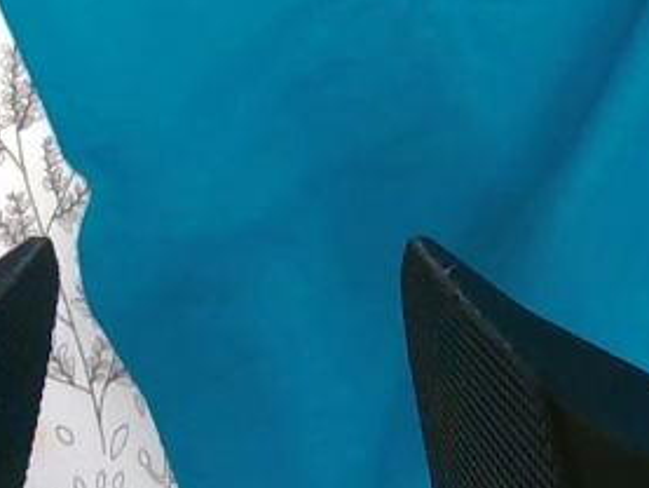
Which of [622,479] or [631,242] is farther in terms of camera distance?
[631,242]

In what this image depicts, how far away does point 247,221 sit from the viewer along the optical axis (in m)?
0.253

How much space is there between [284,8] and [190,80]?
0.107ft

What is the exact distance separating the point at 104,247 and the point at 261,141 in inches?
2.09

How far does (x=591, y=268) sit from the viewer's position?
0.242m

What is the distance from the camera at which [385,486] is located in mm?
260

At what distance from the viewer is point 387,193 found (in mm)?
246

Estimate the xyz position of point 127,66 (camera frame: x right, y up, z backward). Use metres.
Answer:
(-0.055, 0.050, -0.251)

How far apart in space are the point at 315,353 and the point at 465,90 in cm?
8.1

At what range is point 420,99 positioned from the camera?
240 mm

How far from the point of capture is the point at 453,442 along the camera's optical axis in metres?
0.121

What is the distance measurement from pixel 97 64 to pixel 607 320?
0.499 ft

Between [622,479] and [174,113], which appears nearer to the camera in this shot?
[622,479]

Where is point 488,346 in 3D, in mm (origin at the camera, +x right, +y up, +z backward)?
(17, -11, -103)

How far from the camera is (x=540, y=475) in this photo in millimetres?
87

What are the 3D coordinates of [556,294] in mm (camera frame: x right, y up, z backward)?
(57, -12, -238)

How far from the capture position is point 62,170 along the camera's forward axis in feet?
0.860

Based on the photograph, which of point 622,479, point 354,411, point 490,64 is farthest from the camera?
point 354,411

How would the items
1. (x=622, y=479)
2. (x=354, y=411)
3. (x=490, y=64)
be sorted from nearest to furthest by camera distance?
(x=622, y=479), (x=490, y=64), (x=354, y=411)

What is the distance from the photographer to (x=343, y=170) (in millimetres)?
247

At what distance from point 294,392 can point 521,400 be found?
172mm
